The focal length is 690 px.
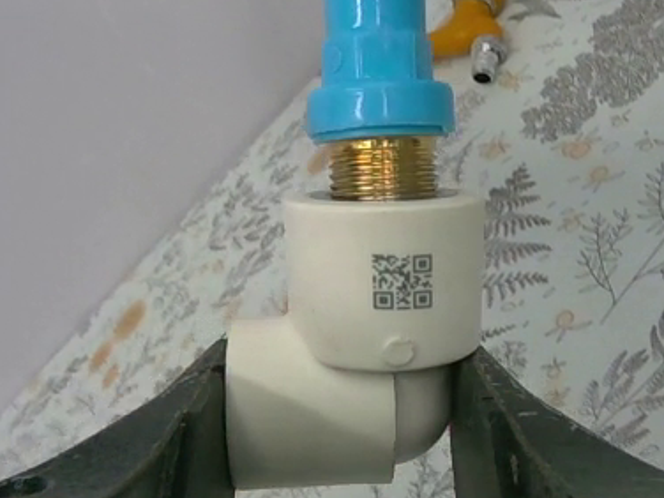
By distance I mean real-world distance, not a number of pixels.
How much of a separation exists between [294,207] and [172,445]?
49mm

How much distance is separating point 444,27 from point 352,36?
41.4 centimetres

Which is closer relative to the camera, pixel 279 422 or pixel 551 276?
pixel 279 422

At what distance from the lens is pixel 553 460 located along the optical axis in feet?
0.27

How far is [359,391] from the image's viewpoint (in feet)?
0.40

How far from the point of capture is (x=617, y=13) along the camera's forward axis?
42.8 centimetres

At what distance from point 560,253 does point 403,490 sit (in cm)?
14.1

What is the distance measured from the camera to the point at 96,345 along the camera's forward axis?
62.5 centimetres

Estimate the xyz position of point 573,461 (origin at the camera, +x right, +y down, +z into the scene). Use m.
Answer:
(0.029, 0.026, 0.081)

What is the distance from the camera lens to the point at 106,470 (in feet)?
0.27

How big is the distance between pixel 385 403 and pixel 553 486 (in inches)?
2.08

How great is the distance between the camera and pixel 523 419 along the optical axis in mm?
97

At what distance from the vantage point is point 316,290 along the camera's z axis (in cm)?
12.1

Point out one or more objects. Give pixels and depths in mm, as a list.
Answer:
- white elbow fitting [350, 357]: 119 mm
- blue faucet [368, 2]: 119 mm

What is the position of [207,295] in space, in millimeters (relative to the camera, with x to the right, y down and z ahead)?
(-98, 37, 549)

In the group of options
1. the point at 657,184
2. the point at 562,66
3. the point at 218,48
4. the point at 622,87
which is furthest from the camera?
the point at 218,48

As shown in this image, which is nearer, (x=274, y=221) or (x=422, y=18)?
(x=422, y=18)

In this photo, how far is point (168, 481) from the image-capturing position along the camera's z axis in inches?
3.30
